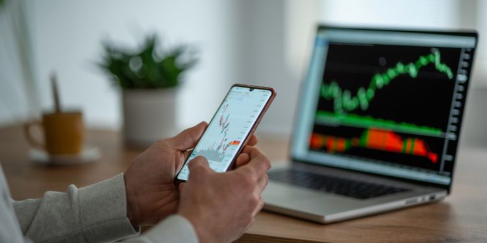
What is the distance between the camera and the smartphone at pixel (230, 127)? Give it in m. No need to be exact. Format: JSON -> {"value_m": 1.26}
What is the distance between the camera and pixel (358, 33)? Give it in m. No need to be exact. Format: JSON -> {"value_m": 1.56}
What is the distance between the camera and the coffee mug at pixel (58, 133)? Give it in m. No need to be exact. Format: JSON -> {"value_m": 1.65}
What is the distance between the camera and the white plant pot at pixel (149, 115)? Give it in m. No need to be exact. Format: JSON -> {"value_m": 1.75}
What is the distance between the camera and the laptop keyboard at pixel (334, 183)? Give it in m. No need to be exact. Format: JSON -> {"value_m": 1.45}
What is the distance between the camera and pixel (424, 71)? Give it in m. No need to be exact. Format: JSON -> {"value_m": 1.45}
